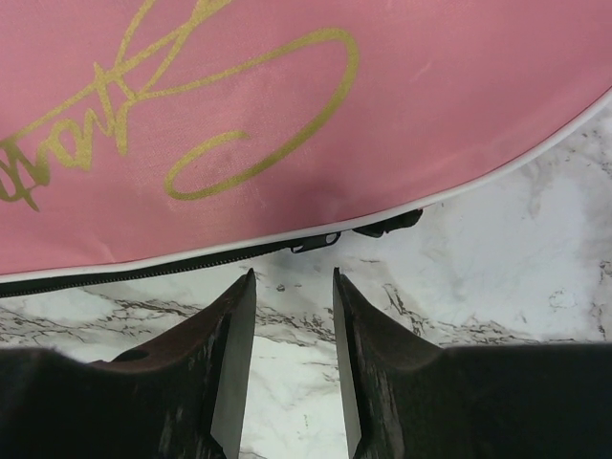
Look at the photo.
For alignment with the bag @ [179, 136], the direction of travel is left.
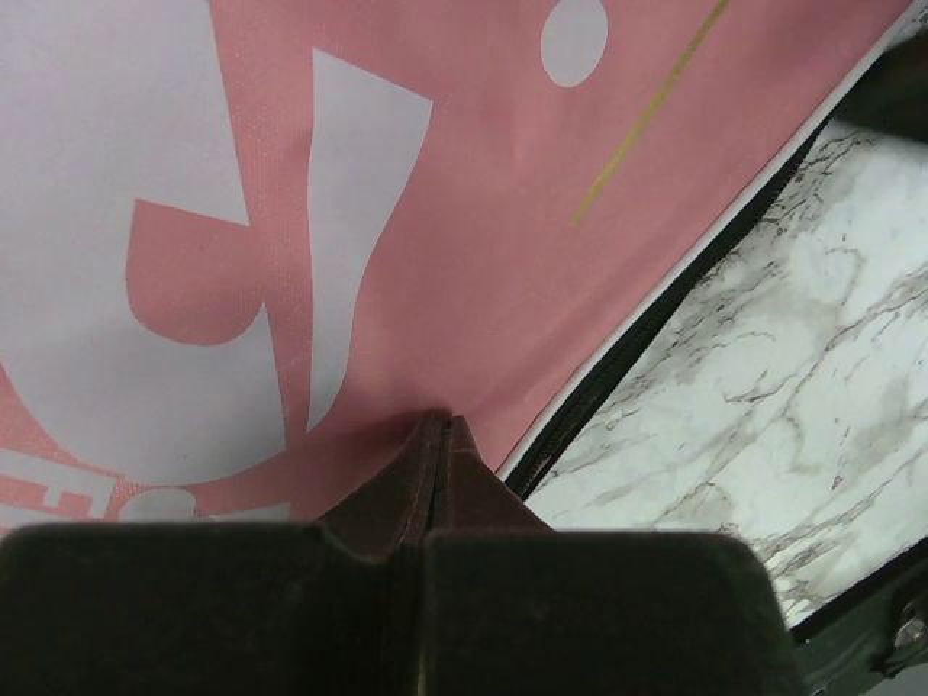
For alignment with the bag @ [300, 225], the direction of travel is left.
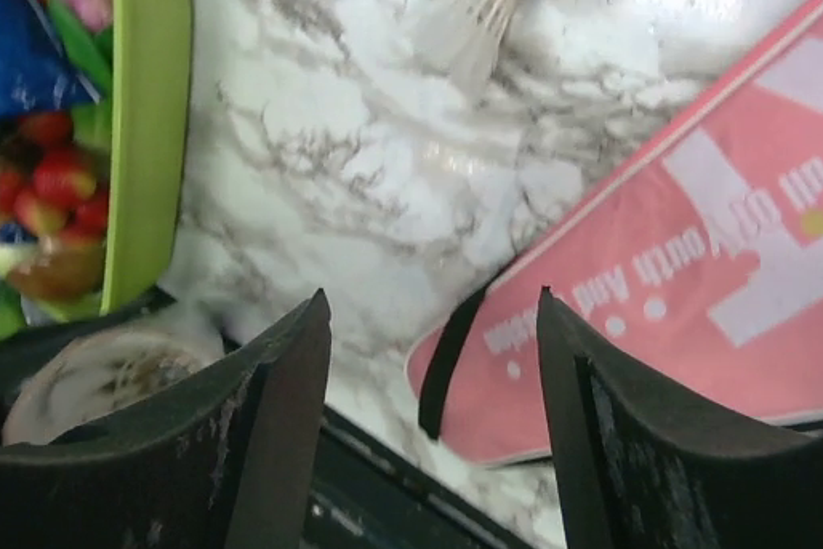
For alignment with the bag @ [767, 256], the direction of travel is right.
